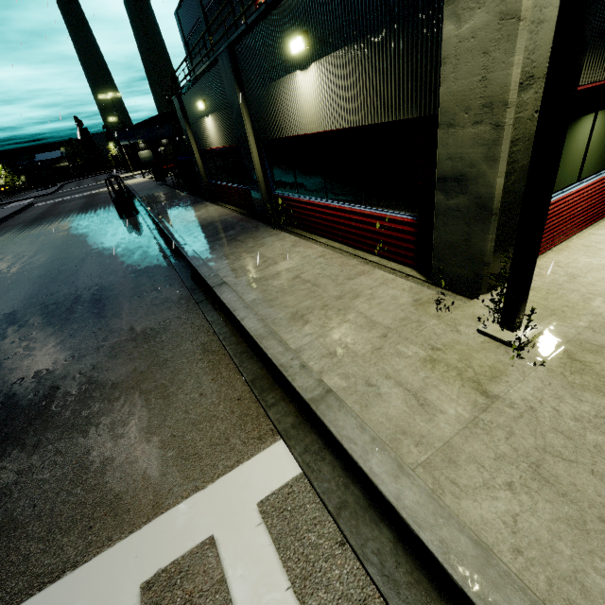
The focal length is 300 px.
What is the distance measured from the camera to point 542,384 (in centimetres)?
311

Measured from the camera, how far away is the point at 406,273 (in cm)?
584

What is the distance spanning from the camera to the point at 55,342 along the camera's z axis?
20.5 ft

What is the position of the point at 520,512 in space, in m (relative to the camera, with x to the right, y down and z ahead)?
(1.60, 1.54, 2.21)

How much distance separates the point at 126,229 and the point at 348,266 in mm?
13455

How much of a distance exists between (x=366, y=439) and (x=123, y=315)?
20.2ft

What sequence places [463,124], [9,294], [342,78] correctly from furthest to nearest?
1. [9,294]
2. [342,78]
3. [463,124]

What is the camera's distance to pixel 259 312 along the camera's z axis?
533 cm

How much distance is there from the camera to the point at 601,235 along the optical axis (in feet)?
18.2

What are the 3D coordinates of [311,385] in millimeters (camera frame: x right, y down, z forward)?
(107, 988, 3613)

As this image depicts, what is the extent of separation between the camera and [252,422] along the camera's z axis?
12.0 feet

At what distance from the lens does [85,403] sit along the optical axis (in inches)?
176

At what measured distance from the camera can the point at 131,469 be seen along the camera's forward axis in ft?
11.1

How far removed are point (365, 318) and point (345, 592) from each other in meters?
3.14

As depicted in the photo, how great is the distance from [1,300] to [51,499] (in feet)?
29.4

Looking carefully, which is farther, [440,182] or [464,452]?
[440,182]

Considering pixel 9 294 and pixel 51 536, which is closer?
pixel 51 536

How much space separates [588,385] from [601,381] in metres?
0.15

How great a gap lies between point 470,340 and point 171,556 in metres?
3.86

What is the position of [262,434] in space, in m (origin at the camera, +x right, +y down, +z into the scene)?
(-0.46, 1.52, 3.49)

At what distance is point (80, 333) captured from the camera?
21.0 ft

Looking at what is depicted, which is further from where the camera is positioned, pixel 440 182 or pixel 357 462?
pixel 440 182

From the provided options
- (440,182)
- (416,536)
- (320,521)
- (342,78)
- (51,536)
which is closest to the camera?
(416,536)
